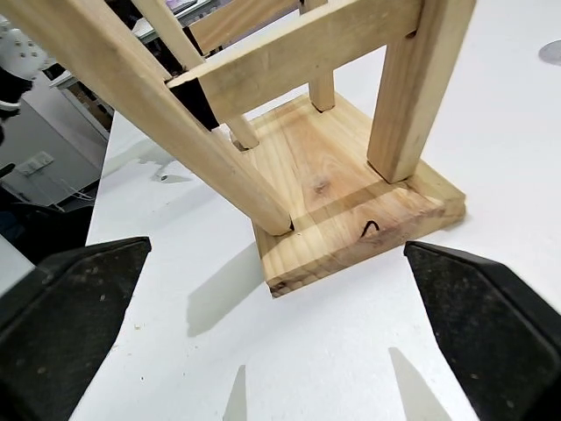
Which is closer to the camera if you compare the surface at (350, 30) and the surface at (427, 265)?
The surface at (427, 265)
Quick one: depth of the surface at (449, 203)?
Roughly 17 cm
Tell me the distance between the camera and the surface at (407, 229).
Roughly 17 cm
How far off is the surface at (468, 263) from whoever took this picture?
Roughly 7 cm
Estimate the real-world distance between the surface at (427, 265) and the surface at (449, 203).
Roughly 10 cm
From the camera, how far is the surface at (165, 336)?
Roughly 20 cm
Is the surface at (299, 380) nearer than 7.8 cm to the camera or not?
Nope
